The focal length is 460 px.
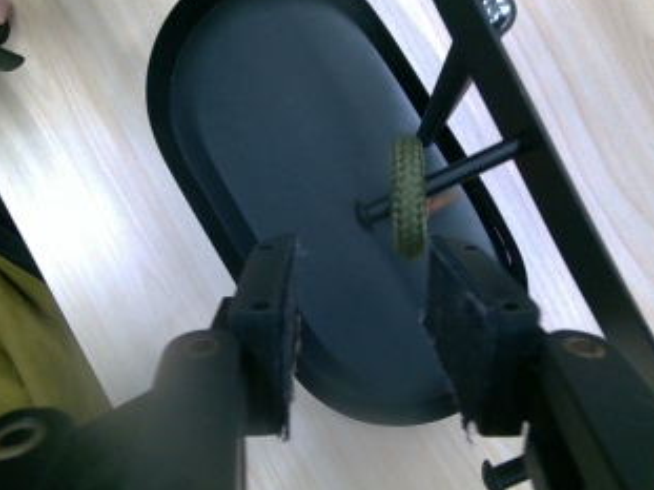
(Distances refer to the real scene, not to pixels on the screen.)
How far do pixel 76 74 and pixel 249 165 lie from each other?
0.139m

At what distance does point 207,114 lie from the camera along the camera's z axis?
0.304 meters

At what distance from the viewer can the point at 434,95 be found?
192mm

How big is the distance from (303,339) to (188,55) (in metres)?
0.203

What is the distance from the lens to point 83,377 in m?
0.389

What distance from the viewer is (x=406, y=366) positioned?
29.8 centimetres

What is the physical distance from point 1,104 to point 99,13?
0.097 metres

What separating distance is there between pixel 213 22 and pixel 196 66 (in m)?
0.030

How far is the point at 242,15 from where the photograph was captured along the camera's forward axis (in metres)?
0.294

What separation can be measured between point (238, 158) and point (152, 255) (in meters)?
0.091

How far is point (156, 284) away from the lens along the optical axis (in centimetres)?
31.7

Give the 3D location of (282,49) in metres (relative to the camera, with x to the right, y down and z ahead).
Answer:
(-0.029, -0.126, 0.294)

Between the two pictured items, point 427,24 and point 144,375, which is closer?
point 427,24

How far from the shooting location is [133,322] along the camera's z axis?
12.62 inches

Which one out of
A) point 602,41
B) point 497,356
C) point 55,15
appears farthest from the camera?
point 55,15

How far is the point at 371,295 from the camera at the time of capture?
0.297m

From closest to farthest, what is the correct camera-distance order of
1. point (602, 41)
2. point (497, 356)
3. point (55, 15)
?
point (497, 356) < point (602, 41) < point (55, 15)

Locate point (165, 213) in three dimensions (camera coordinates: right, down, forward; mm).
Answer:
(-111, -22, 312)

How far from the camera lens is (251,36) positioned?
0.972 ft

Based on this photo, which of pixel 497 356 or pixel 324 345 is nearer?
pixel 497 356

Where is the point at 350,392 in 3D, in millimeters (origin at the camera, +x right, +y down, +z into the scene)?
(15, 96, 299)

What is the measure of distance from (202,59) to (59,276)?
0.183 m

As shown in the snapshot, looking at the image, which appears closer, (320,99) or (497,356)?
(497,356)
